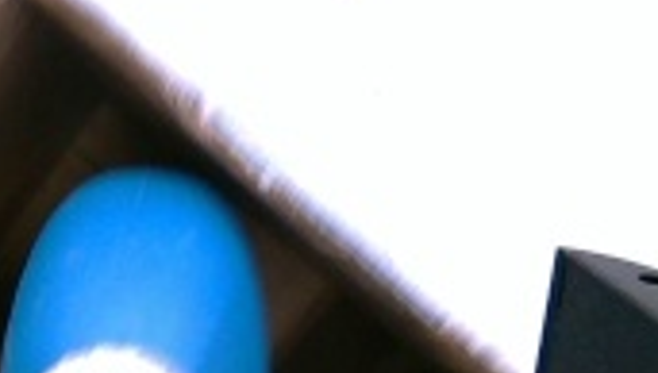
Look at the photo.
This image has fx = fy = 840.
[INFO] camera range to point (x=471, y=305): 0.33 meters
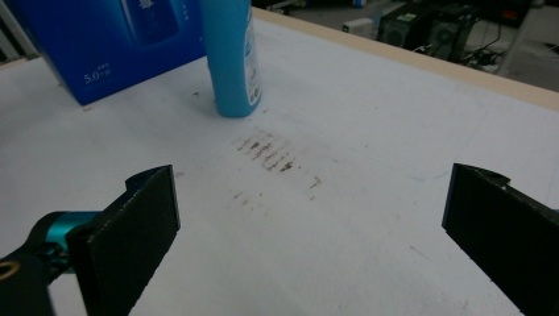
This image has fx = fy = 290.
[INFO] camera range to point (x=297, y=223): 0.23 meters
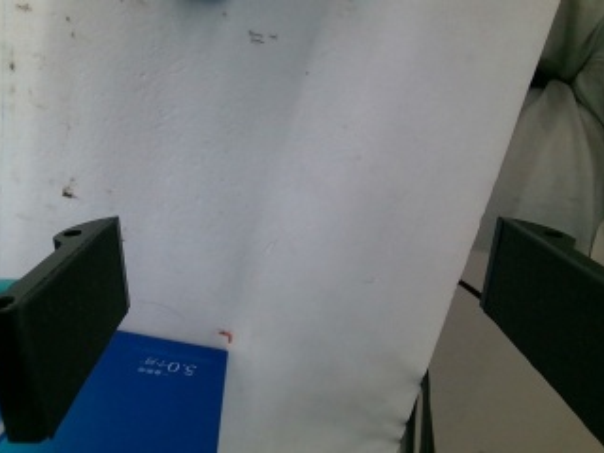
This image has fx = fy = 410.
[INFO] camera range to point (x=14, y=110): 0.22 meters
